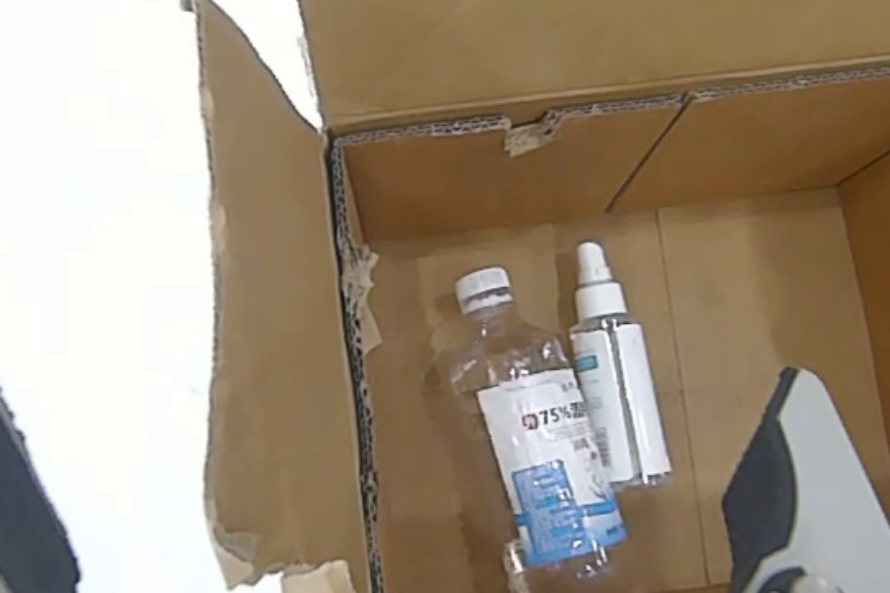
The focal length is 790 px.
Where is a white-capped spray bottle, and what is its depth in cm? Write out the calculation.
Location: (608, 339)
Opposite edges: (585, 241), (638, 483)
Size in the image = sqrt((638 - 585)^2 + (483 - 241)^2) = 248 px
True size ≈ 13.7 cm
Depth = focal length * true size / size in the image = 790 * 13.7 / 248 = 43.6 cm
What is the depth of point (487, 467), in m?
0.452
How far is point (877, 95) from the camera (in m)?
0.339
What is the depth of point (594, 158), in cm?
37.6
